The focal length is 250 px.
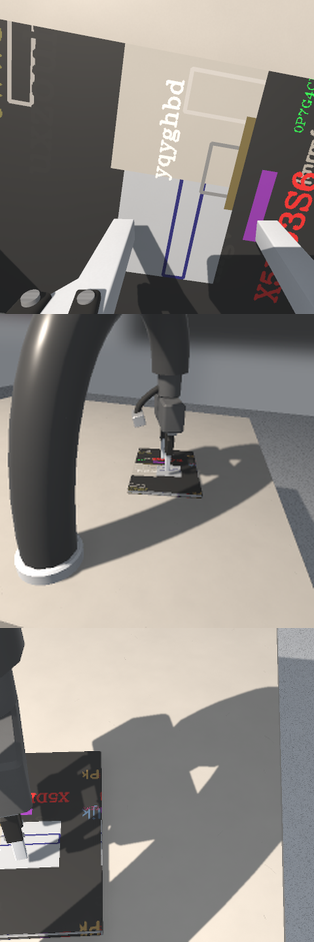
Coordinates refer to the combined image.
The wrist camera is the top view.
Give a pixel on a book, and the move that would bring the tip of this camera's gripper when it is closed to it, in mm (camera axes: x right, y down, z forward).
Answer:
[167, 171], offset (-13, -27, 8)

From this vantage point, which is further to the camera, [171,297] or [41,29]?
[171,297]

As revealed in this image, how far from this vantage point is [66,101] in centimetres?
11.7

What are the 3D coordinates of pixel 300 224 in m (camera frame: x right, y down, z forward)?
(0.076, 0.036, 0.127)

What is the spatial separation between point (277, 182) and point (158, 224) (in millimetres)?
65

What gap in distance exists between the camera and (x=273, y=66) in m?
0.116

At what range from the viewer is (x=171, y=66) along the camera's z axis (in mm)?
110

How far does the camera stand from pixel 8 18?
11.8cm

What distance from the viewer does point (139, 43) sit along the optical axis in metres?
0.117

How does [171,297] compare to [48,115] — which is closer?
[48,115]

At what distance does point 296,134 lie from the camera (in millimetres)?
114

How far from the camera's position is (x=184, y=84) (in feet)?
0.366

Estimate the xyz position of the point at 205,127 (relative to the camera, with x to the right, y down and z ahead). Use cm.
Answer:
(2.3, -1.4, 11.6)

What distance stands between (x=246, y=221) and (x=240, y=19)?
0.099 m

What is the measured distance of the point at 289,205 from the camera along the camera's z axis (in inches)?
4.88

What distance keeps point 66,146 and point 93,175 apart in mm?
19

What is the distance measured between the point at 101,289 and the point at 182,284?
80mm
